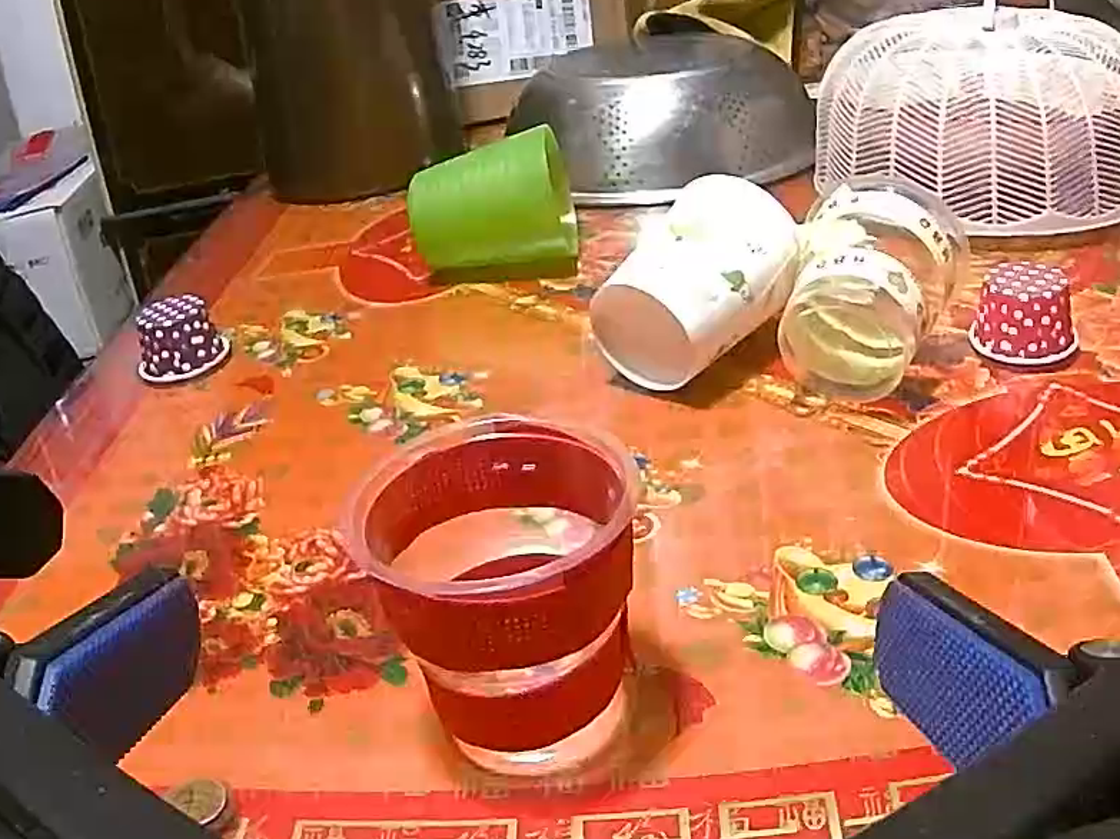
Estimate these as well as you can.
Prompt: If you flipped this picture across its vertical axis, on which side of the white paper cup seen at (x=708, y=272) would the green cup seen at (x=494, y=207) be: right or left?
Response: right

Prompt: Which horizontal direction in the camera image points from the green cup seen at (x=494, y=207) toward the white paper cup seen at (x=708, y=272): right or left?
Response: right

